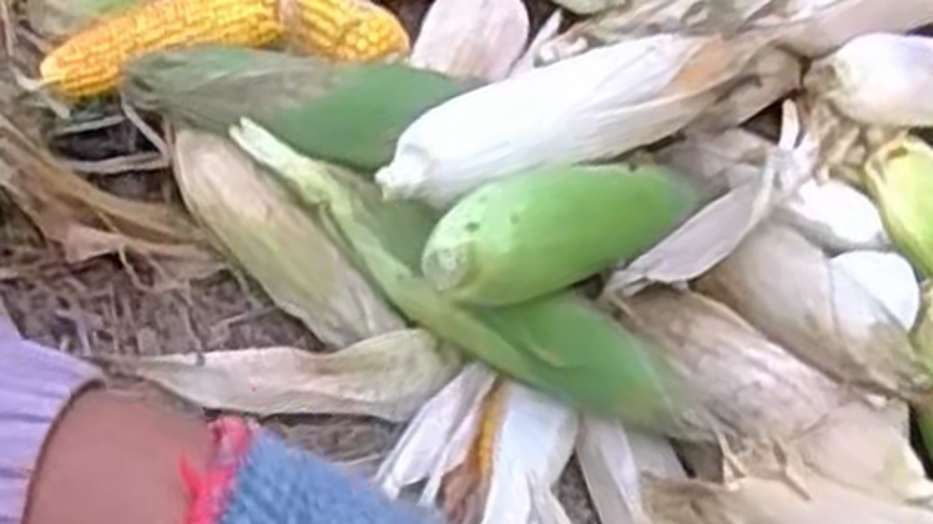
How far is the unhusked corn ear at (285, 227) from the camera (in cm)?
88.3
